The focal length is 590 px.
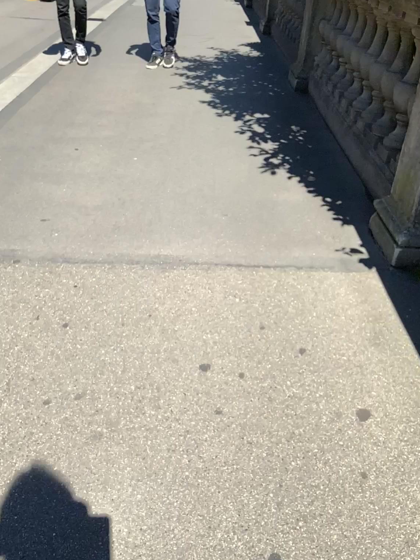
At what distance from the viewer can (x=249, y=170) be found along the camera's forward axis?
355 cm

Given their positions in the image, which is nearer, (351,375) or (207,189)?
(351,375)

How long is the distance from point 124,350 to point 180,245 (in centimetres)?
79

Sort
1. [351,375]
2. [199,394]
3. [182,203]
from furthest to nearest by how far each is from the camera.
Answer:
[182,203], [351,375], [199,394]

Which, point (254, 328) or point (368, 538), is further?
point (254, 328)

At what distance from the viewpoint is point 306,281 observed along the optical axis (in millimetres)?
2473

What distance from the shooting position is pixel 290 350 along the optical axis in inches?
81.2

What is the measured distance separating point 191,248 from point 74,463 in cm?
128

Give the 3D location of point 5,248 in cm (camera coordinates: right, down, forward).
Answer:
(-89, -14, 255)

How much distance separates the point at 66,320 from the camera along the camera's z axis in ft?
7.00

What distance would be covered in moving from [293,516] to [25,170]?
264 centimetres

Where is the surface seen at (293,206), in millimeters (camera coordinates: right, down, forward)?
(438, -386, 3124)

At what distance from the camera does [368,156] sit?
340 cm

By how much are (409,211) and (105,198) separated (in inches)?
59.6

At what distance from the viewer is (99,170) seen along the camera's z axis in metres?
3.46

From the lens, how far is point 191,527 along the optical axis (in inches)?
55.9

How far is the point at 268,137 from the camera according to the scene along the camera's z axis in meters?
4.12

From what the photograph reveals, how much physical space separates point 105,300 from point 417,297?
49.0 inches

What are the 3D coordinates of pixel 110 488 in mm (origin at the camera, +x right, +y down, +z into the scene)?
(-254, 535, 1505)

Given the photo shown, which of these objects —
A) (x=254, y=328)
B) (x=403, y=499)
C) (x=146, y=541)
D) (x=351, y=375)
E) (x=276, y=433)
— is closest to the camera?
(x=146, y=541)

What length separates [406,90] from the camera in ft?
10.2

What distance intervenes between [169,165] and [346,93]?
138 centimetres

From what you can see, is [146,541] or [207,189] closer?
[146,541]
